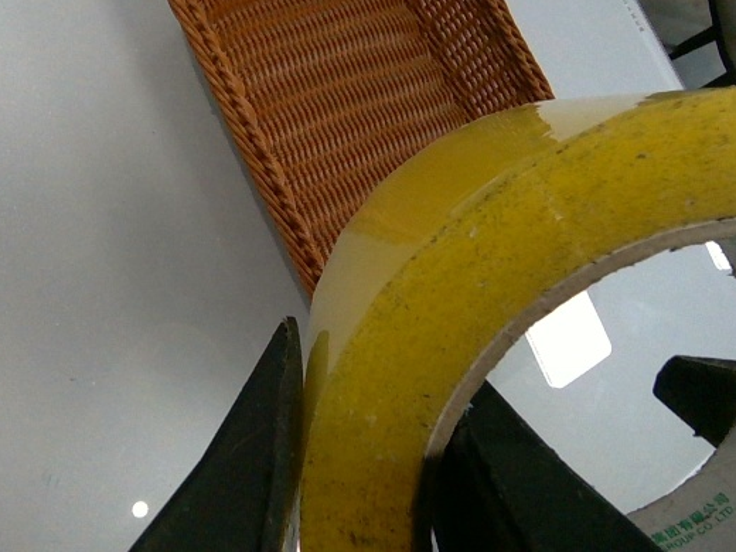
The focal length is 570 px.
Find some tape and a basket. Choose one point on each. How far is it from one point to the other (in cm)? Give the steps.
Tape: pixel (541, 198), depth ≈ 6.4 cm
Basket: pixel (338, 7), depth ≈ 43.5 cm
Gap across the image ≈ 16.2 cm
Depth gap = 43.5 - 6.4 = 37.1 cm
Straight-line distance = √(gap across the image² + depth gap²) = √(16.2² + 37.1²) = 40.5 cm
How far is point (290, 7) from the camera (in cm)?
42.0
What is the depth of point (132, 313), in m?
0.335
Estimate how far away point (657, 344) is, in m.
0.457
